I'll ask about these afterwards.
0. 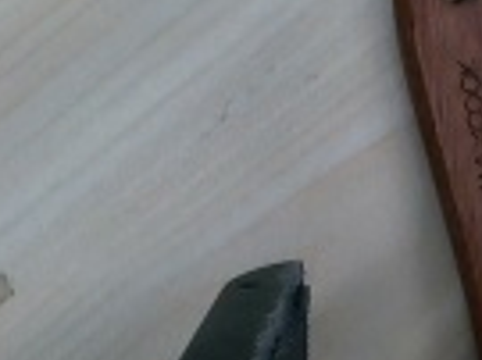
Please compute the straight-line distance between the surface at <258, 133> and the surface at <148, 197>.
26 millimetres
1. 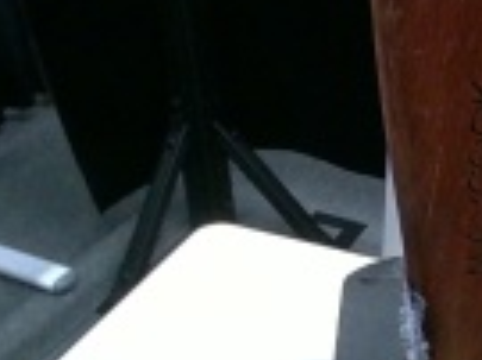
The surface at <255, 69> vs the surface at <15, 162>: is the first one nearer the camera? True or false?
true
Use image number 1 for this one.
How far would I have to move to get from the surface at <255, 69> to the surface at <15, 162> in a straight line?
997 millimetres
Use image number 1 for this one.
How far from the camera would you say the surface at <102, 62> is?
1627 millimetres
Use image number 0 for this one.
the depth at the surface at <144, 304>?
160 millimetres
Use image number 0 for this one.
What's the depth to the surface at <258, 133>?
161 millimetres
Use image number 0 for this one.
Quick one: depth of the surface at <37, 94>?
171 millimetres
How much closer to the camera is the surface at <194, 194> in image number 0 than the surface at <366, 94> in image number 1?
1356 millimetres
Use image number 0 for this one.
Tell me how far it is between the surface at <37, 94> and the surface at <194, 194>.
38 millimetres
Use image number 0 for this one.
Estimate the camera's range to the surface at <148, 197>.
163 millimetres
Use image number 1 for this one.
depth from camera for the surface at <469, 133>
82 millimetres
